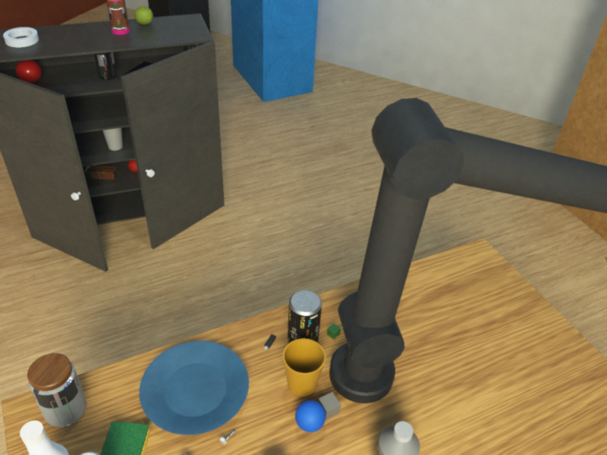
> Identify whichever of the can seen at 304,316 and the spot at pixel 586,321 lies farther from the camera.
The spot at pixel 586,321
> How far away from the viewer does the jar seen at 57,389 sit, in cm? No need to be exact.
100 centimetres
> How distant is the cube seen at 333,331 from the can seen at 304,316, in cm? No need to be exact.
12 centimetres
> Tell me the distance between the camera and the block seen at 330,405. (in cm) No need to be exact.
110 centimetres
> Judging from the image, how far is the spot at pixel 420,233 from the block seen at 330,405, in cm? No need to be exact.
151 centimetres
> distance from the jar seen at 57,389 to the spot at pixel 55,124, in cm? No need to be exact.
110 centimetres
